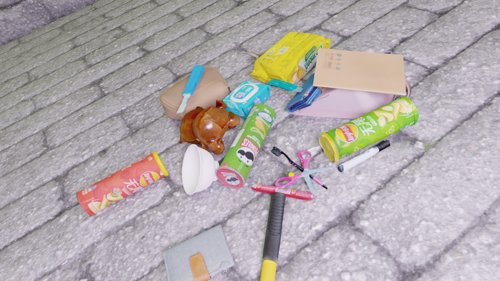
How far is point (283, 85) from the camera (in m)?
0.977
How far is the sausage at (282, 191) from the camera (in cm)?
77.6
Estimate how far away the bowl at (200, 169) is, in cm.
84.7
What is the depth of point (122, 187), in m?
0.861
